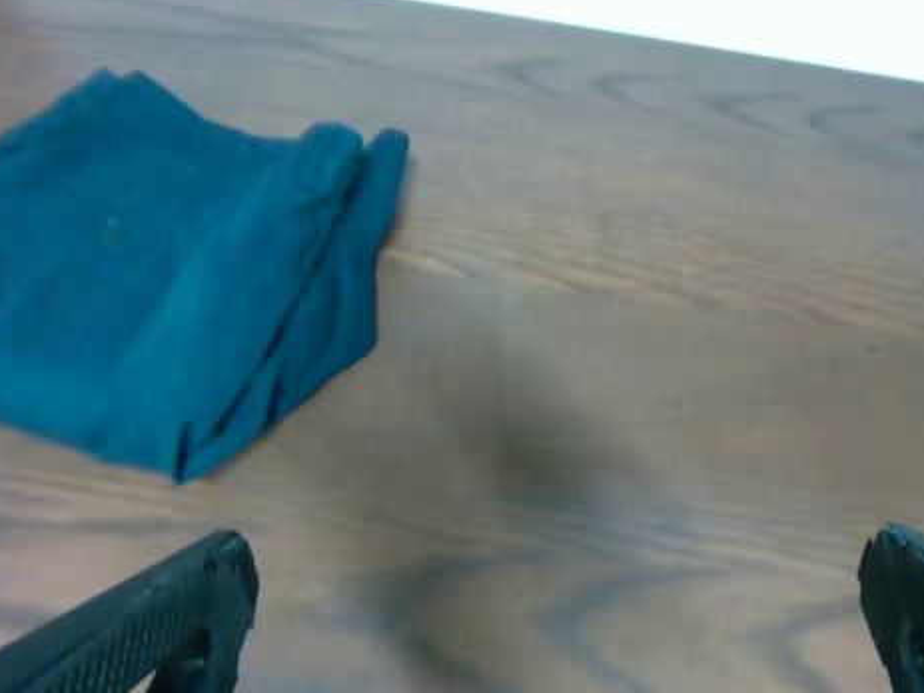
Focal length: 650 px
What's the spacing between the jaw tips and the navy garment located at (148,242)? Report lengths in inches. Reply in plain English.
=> Measured at the fingertips, my distance to the navy garment located at (148,242) is 15.7 inches.
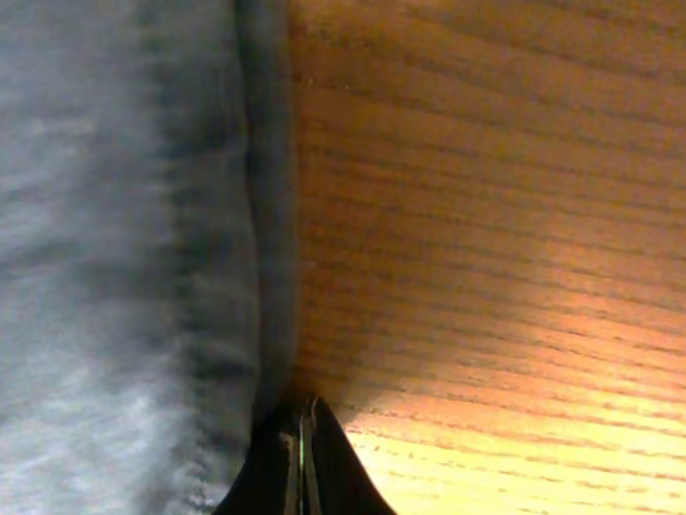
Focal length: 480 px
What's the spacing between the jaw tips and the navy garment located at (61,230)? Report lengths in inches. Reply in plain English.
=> Measured at the fingertips, my distance to the navy garment located at (61,230) is 2.3 inches.
